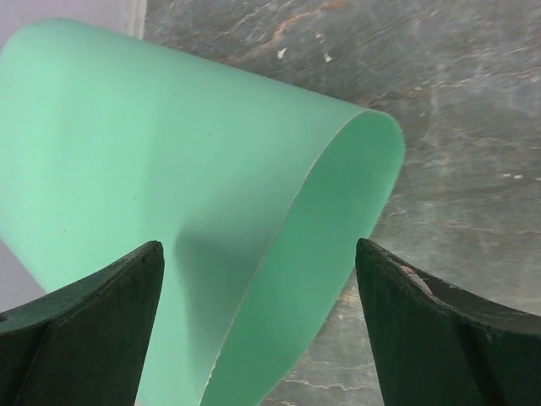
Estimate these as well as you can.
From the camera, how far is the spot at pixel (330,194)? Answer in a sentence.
The spot at pixel (330,194) is at a depth of 13.1 inches.
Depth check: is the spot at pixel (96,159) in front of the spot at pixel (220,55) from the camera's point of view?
yep
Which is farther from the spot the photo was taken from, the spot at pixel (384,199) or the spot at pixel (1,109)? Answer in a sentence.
Ranking the spot at pixel (384,199) and the spot at pixel (1,109) by depth, the farther comes out as the spot at pixel (384,199).
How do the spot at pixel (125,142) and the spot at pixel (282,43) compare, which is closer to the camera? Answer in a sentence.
Looking at the spot at pixel (125,142) and the spot at pixel (282,43), what sits nearer the lens is the spot at pixel (125,142).
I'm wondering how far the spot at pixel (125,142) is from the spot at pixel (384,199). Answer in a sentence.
The Euclidean distance from the spot at pixel (384,199) to the spot at pixel (125,142) measures 8.5 inches.
